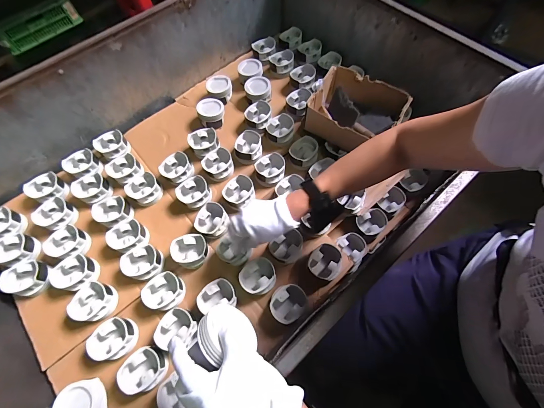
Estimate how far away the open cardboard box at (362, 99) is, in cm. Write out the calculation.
Opposite edges: (323, 77), (407, 119)
Actual size ≈ 22.9 cm
Size in the image = √((407 − 323)² + (119 − 77)²) = 94 px
Focal length ≈ 270 px
Distance from the camera = focal length × actual size ÷ size in the image = 270 × 22.9 ÷ 94 = 65.8 cm
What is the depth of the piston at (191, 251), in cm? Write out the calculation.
Opposite edges: (169, 251), (208, 251)
Actual size ≈ 9.1 cm
Size in the image = 208 − 169 = 39 px
Distance from the camera = focal length × actual size ÷ size in the image = 270 × 9.1 ÷ 39 = 63.0 cm
